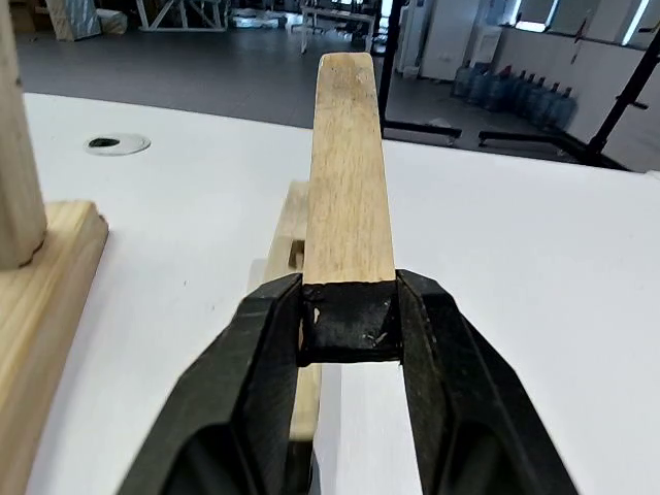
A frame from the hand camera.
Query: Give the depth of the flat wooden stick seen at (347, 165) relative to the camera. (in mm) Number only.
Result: 130
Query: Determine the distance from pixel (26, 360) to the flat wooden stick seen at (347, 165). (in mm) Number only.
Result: 146
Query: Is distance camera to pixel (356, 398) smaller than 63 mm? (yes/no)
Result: no
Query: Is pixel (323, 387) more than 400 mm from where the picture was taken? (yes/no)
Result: no
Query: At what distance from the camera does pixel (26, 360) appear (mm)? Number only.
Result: 119
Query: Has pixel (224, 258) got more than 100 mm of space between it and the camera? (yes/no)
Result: yes
